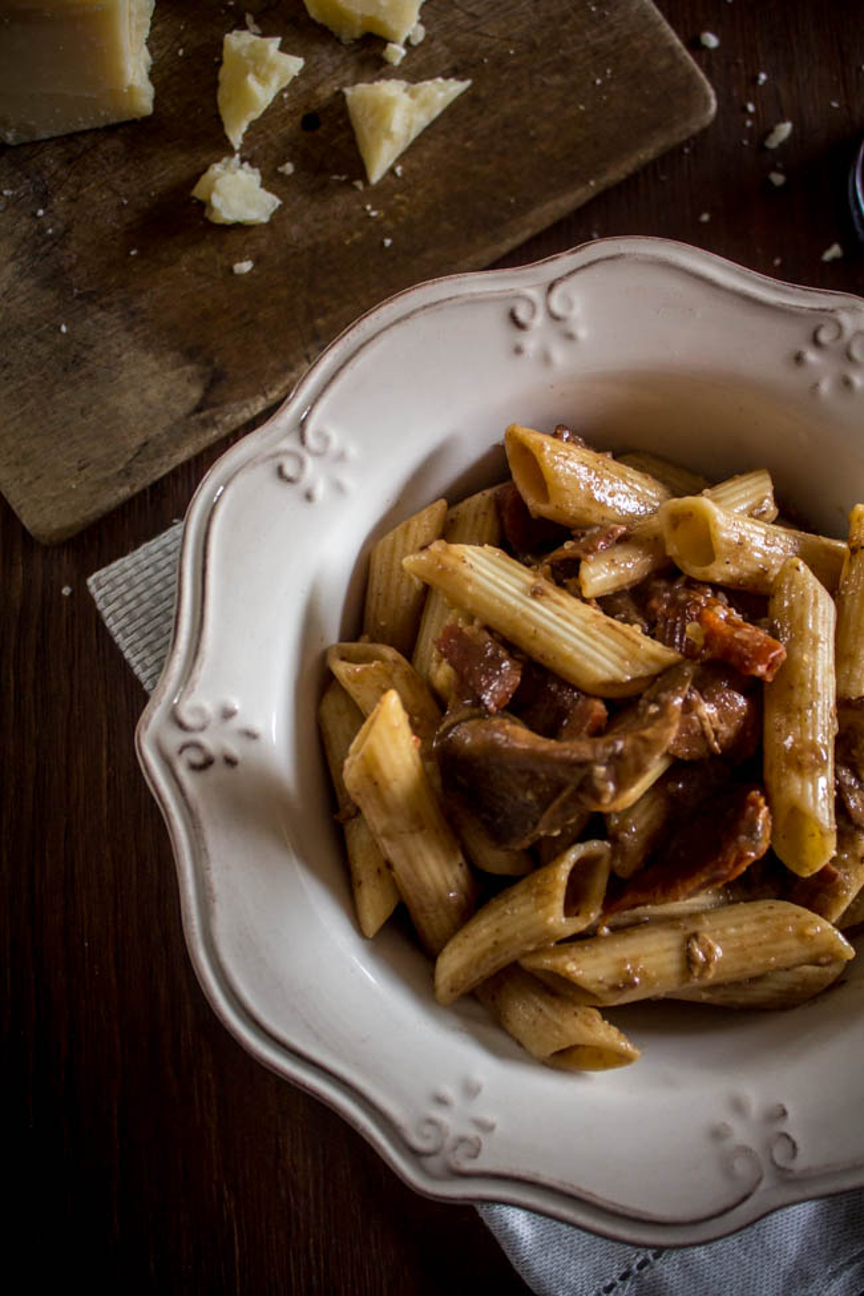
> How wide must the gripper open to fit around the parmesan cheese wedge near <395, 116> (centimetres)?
1.6 centimetres
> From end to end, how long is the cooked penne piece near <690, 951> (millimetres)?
49 millimetres
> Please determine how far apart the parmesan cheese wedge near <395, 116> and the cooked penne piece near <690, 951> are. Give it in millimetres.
188 millimetres
